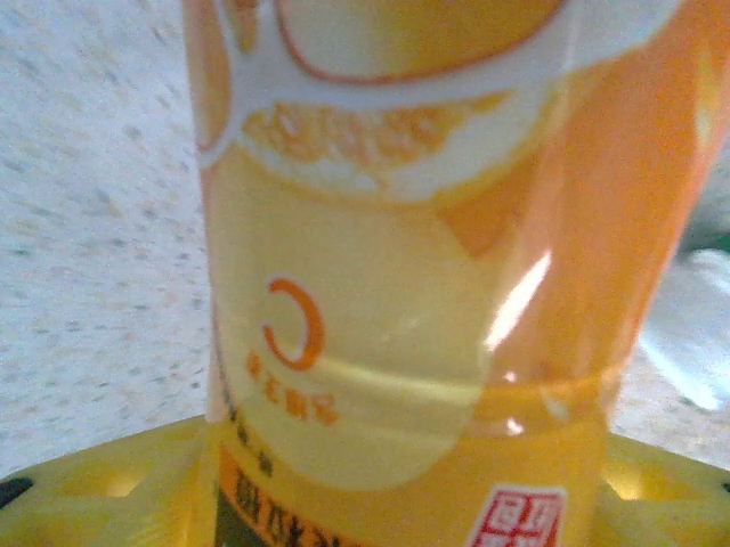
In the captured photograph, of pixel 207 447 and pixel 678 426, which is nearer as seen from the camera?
pixel 207 447

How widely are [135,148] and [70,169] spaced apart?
0.067ft

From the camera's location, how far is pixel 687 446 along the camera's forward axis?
6.61 inches

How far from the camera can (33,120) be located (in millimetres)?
128

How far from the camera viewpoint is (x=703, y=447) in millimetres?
168

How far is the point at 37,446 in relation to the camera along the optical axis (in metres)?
0.150

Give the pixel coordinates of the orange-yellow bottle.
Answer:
[399, 285]

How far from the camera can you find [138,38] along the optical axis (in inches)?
4.92

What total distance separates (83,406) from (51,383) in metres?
0.013

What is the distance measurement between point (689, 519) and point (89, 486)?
8.5 centimetres

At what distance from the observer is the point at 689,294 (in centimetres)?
12.2

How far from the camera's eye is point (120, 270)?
13.9cm

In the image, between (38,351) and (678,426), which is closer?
(38,351)

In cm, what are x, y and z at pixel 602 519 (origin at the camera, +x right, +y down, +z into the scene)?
(3.1, 3.2, 5.7)

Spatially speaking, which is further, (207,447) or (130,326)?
(130,326)

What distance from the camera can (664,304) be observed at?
126 millimetres

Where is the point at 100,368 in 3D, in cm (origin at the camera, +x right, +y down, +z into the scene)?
(-8.7, 3.2, 14.6)

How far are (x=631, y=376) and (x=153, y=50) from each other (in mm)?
190
